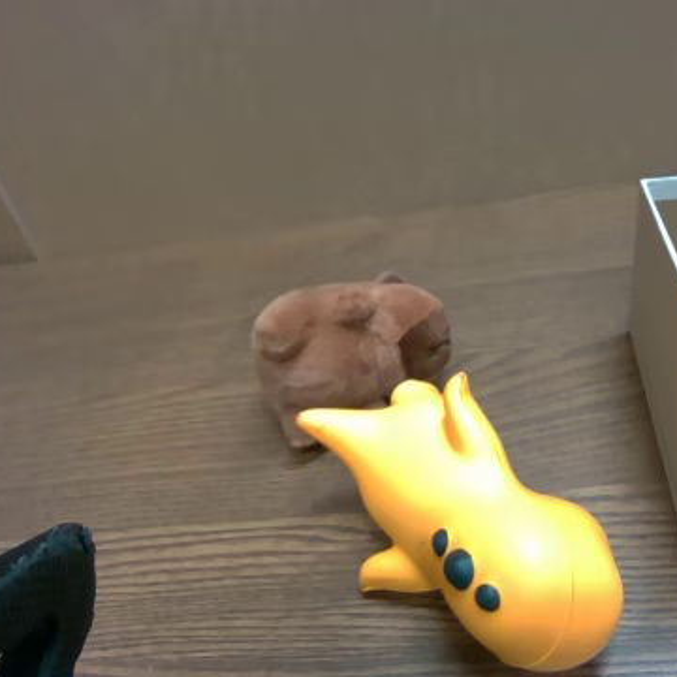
If the large orange toy at x=501, y=546 were slid straight toward the brown plush toy at x=350, y=337, would it move left or right across the image?
left
Which side of the brown plush toy at x=350, y=337, right or left from the camera's view, is farther from the large orange toy at x=501, y=546 for a hand to reach in?
left
Rebuilding this photo as paper cutout layers, should the large orange toy at x=501, y=546 be placed in front of the brown plush toy at x=350, y=337?
yes
Switching sharp focus from the large orange toy at x=501, y=546 to the brown plush toy at x=350, y=337, should the focus distance move farther or nearer?
farther
